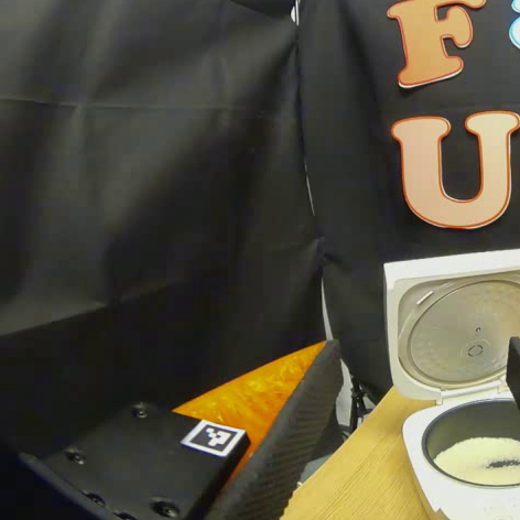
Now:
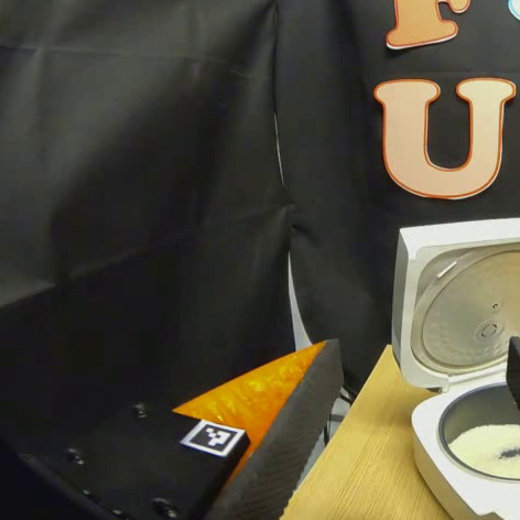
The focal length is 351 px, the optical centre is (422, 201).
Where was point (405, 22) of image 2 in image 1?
[414, 61]
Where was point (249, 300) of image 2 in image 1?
[284, 321]
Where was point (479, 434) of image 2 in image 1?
[468, 445]
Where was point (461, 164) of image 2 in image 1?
[474, 195]
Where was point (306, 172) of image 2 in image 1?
[335, 205]
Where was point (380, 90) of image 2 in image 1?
[396, 129]
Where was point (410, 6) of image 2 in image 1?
[417, 44]
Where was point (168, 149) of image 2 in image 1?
[204, 190]
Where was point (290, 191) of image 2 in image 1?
[321, 222]
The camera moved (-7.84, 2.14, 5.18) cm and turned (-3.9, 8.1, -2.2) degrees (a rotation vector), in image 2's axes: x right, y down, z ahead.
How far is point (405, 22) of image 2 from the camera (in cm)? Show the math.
Same point in image 1: (414, 61)
Lens distortion: too large to triangulate
Depth ≈ 74.9 cm
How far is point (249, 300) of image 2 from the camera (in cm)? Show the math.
Same point in image 1: (284, 321)
Lens distortion: too large to triangulate
Depth ≈ 73.9 cm
